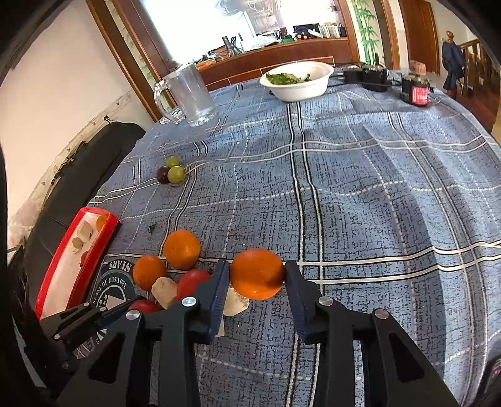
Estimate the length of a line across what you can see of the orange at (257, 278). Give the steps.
Physical span ~ 3.3 cm
Edge pixels: (257, 248), (257, 300)
Apparent span = 300 - 248 = 52 px
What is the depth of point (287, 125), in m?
0.254
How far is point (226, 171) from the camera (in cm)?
23.5
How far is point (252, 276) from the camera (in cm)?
10.9
